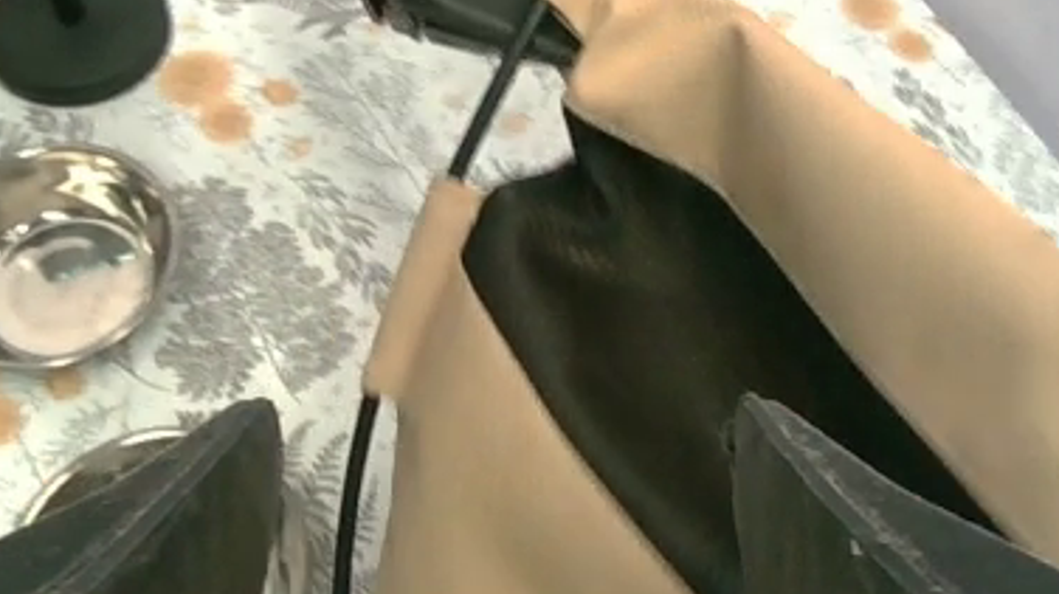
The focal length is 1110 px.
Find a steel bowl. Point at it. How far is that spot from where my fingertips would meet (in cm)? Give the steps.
Where the fingertips would meet: pixel (506, 425), depth: about 14.9 cm
Steel bowl: pixel (43, 257), depth: about 61.8 cm
Ahead = object depth - fingertip depth = 61.8 - 14.9 = 46.9 cm
Right of the fingertips: about -26.3 cm
Down from the fingertips: about -3.3 cm
Total distance = sqrt(ahead^2 + right^2 + down^2) = sqrt(46.9^2 + (-26.3)^2 + (-3.3)^2) = 53.9 cm
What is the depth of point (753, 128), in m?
0.299
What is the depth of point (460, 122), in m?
0.686
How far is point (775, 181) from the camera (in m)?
0.294
